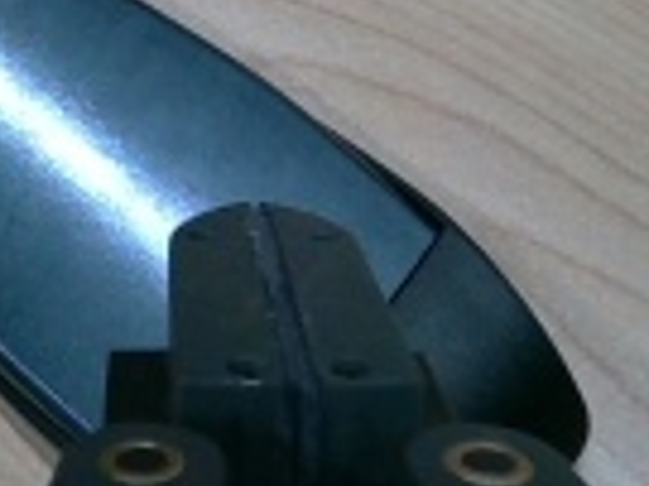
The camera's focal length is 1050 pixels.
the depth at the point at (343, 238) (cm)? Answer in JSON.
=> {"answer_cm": 9.4}
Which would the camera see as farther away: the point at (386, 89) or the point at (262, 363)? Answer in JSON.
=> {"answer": "point at (386, 89)"}
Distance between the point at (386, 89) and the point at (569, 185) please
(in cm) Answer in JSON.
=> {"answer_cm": 2.7}
